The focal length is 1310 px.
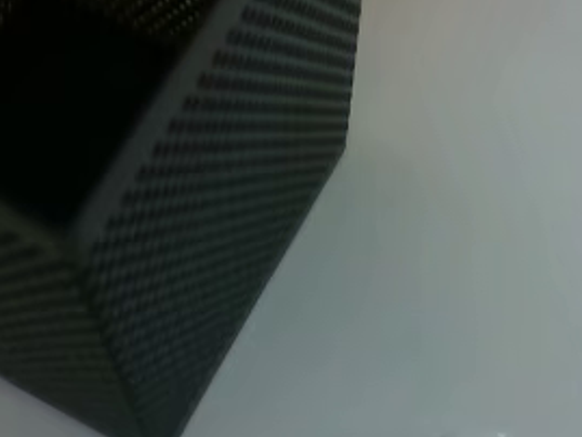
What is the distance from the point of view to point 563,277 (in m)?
0.239

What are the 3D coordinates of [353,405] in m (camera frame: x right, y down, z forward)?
(0.011, 0.033, 0.230)

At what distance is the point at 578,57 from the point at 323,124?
64 mm

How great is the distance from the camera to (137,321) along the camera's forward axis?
0.544 feet

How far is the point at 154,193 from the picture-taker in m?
0.148

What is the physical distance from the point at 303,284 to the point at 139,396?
0.191 feet

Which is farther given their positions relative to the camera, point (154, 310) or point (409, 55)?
point (409, 55)

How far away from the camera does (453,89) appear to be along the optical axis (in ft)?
0.832

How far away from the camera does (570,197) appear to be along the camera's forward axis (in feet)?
0.803

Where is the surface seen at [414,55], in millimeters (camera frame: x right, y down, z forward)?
(24, -32, 257)

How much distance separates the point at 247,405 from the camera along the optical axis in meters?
0.230

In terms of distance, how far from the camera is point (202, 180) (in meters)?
0.164

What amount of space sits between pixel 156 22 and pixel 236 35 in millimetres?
99

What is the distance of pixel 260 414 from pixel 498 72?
0.081 meters

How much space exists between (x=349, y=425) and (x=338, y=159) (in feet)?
0.166

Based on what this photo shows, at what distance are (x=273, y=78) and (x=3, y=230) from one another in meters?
0.051

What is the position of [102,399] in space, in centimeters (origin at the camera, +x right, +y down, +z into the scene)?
(-2.8, 2.7, 19.4)

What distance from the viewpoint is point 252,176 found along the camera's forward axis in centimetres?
18.8

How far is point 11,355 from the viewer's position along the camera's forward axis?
0.669ft

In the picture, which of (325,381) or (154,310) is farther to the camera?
(325,381)
